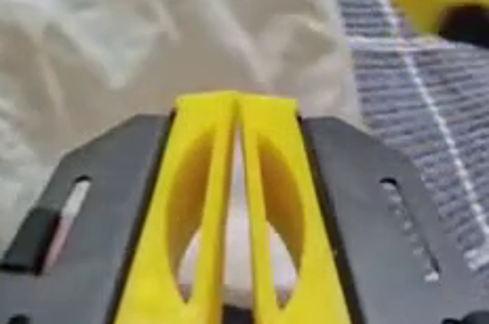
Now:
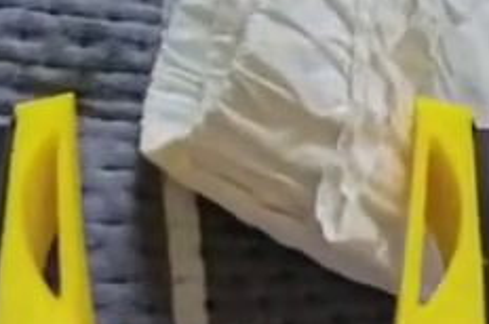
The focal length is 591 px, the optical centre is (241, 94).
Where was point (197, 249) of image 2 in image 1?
out of view
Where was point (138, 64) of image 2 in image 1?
out of view
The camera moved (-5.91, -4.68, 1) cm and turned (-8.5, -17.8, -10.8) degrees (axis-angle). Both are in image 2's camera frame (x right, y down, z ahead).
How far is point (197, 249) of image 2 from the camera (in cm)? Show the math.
Same point in image 1: out of view, so can't triangulate
Depth by eye ≈ 16.7 cm
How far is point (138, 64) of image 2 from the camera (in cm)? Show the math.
Same point in image 1: out of view, so can't triangulate
Depth by eye ≈ 17.5 cm
